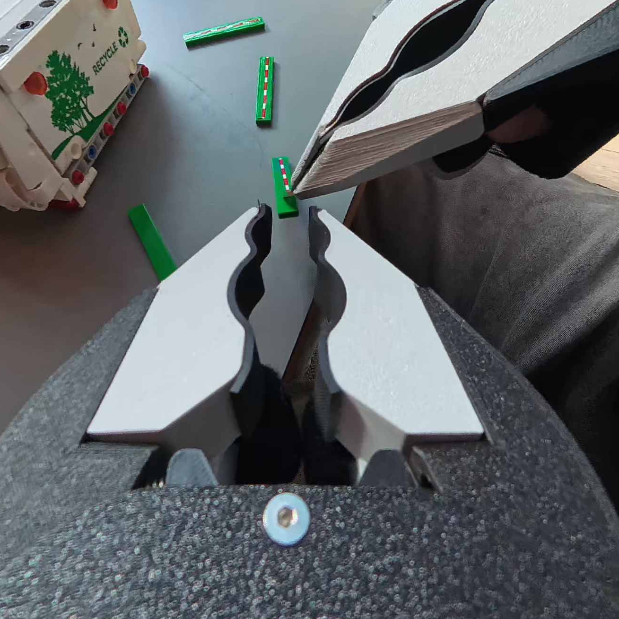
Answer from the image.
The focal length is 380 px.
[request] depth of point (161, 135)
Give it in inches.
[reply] Around 7.0in
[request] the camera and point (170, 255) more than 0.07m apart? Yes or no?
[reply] Yes
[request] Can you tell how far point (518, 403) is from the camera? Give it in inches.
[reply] Around 2.9in
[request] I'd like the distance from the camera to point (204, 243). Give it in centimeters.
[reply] Around 16.1cm
